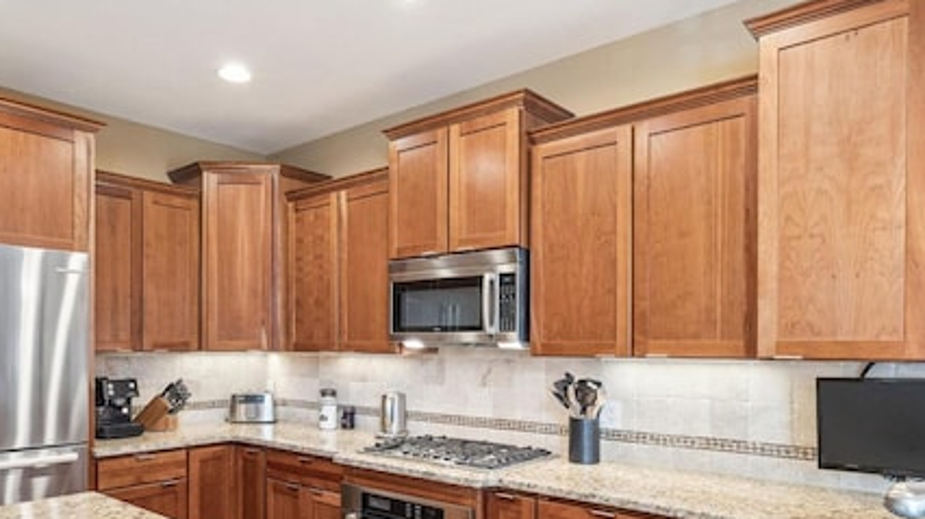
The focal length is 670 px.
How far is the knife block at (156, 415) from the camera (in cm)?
398.6
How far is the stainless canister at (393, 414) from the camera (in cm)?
385.4
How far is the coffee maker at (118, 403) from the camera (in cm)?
379.1
